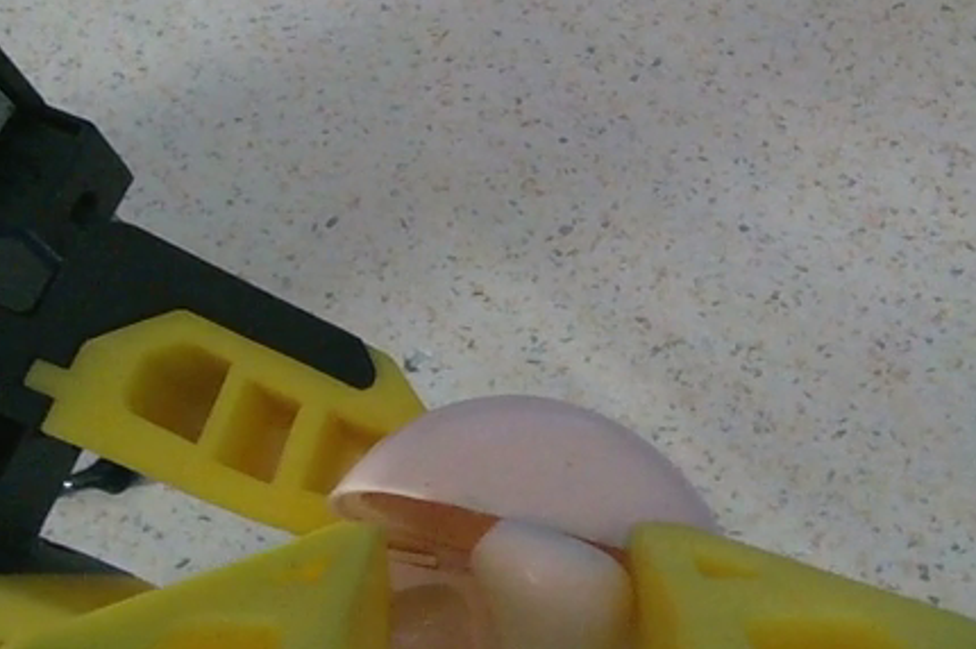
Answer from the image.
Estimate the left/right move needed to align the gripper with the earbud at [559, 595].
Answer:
0.5 centimetres right
